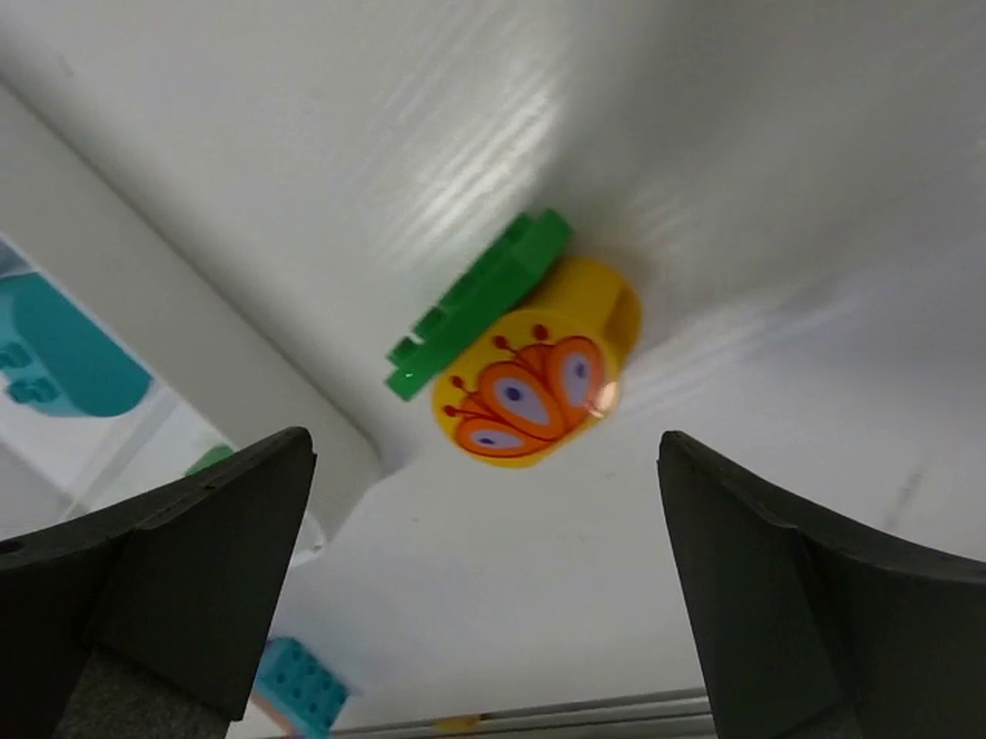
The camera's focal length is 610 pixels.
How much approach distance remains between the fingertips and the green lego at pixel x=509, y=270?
2.9 cm.
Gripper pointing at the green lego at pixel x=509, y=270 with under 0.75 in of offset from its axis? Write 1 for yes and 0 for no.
0
